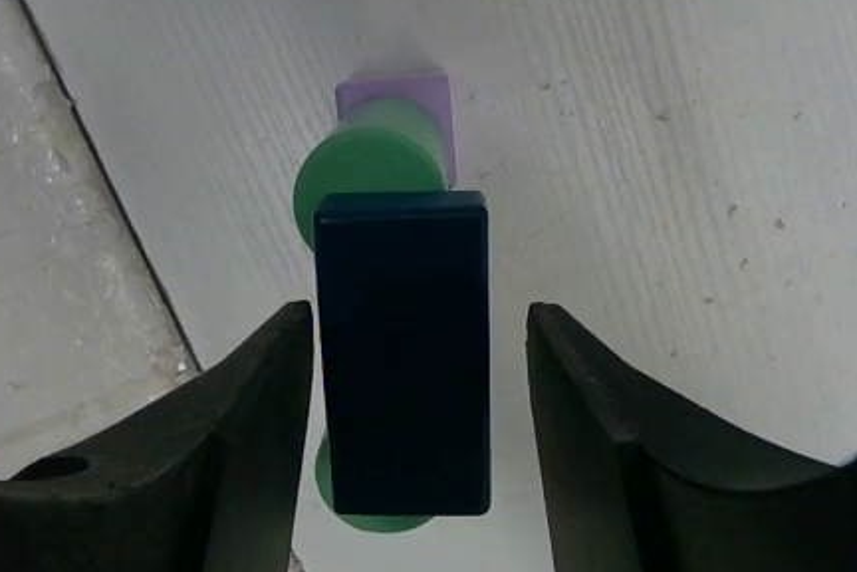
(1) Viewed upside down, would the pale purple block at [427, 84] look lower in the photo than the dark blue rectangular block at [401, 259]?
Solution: yes
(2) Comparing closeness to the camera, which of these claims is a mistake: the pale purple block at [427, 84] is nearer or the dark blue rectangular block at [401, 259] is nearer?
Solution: the pale purple block is nearer
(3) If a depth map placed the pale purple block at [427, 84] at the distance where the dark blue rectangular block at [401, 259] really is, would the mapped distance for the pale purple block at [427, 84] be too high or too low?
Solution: too low
